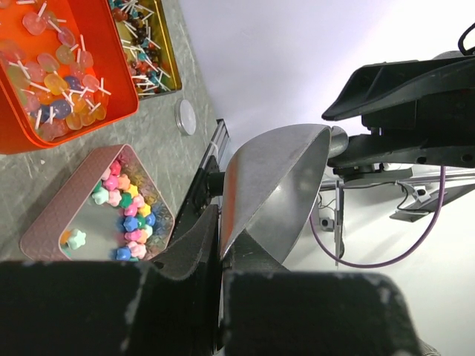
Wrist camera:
- What distance along the pointing axis separates the jaws from the orange tray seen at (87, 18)?
[A] 32 centimetres
[B] 148 centimetres
[C] 69 centimetres
[D] 15 centimetres
- [A]
- Give the lateral move that would center the gripper on the orange tray.
[A] left: 19 centimetres
[B] right: 19 centimetres
- [A]
